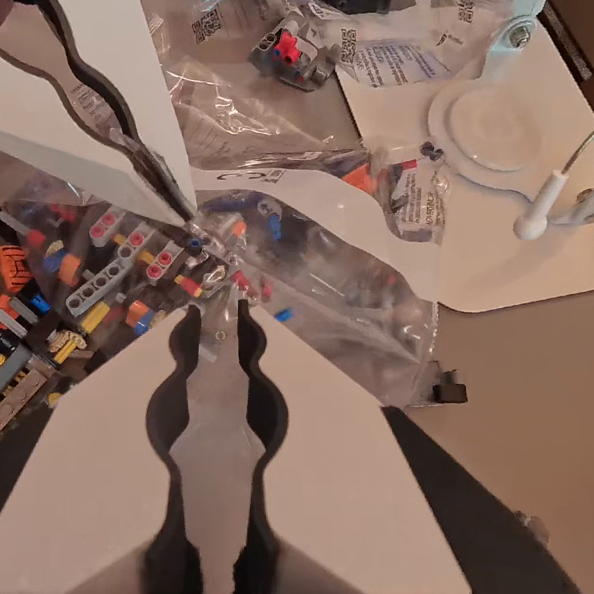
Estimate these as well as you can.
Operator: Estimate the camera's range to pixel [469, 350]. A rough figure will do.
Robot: Estimated at 30 cm.
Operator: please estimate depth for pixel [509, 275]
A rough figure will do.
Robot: Roughly 32 cm.
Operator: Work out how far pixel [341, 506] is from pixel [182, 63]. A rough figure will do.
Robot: Estimated: 32 cm.
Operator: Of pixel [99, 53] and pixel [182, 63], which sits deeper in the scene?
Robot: Pixel [182, 63] is the farther one.
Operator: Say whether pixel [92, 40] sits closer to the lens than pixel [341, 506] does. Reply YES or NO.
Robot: NO
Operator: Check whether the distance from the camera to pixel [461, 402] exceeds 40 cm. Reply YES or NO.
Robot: NO
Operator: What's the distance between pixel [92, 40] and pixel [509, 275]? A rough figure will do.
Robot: It's about 26 cm.
